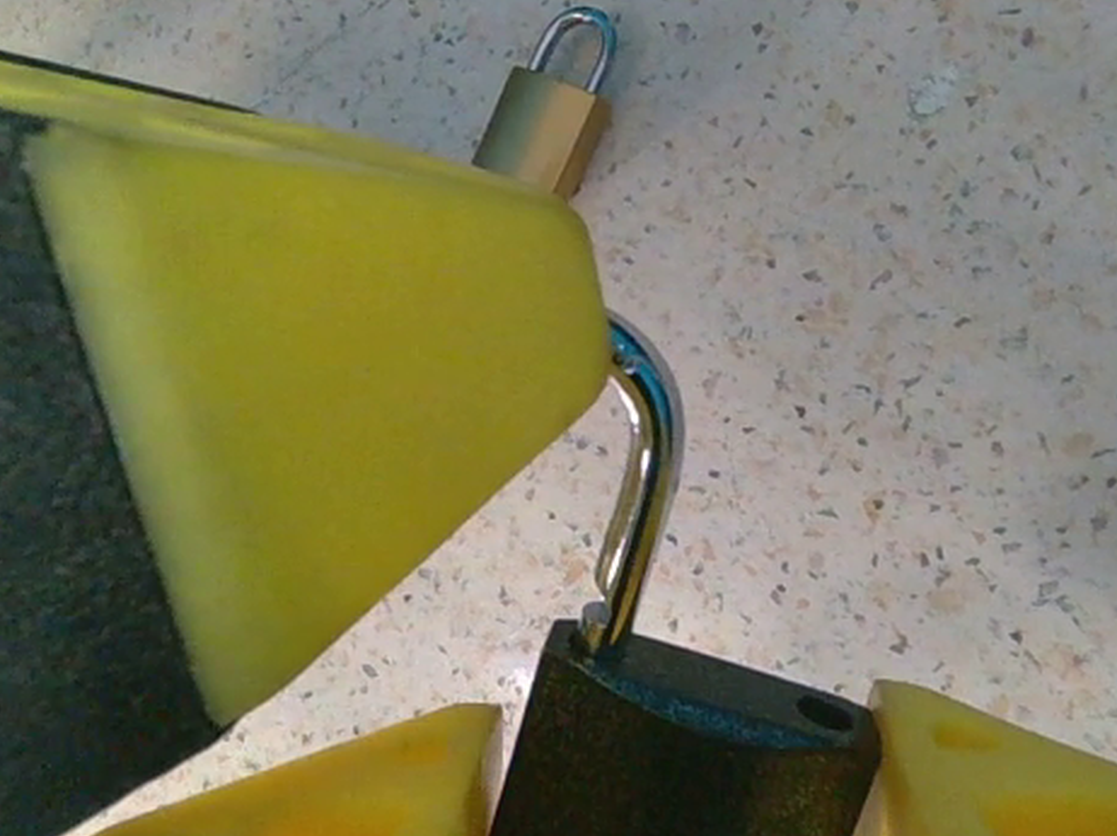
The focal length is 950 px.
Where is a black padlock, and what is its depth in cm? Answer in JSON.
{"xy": [673, 832], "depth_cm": 8.3}
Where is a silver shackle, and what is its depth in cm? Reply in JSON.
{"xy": [641, 484], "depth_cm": 8.7}
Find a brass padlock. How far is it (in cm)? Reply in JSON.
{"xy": [545, 122], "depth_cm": 20.5}
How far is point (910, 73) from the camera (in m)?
0.183
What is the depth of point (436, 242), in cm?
6.3
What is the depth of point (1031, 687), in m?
0.162
